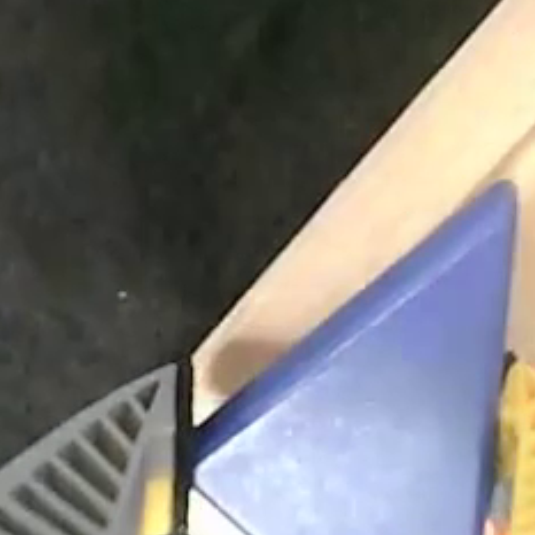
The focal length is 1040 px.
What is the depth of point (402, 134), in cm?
11.4
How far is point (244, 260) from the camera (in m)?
0.127
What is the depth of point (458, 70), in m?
0.110
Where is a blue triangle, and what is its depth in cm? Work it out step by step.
Pixel: (350, 458)
Opposite edges: (213, 416), (493, 451)
Size in pixels = √((493 - 213)² + (451 - 416)²) = 282 px
True size ≈ 3.2 cm
Depth = focal length · true size / size in pixels = 1040 · 3.2 / 282 = 11.8 cm
